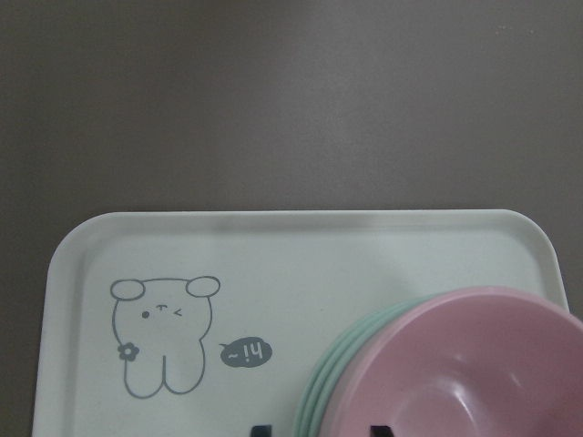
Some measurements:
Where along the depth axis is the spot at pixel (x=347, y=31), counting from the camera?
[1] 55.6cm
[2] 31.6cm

[2]

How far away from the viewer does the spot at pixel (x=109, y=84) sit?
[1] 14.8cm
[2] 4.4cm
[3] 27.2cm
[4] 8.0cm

[3]

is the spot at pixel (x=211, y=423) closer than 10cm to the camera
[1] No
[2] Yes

[1]

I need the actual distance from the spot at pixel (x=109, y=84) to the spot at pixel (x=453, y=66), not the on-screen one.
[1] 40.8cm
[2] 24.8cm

[2]

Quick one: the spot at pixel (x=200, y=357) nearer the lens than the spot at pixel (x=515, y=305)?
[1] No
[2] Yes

[1]

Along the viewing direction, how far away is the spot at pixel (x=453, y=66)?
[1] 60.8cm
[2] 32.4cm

[2]

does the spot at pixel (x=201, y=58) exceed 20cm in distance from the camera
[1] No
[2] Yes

[2]

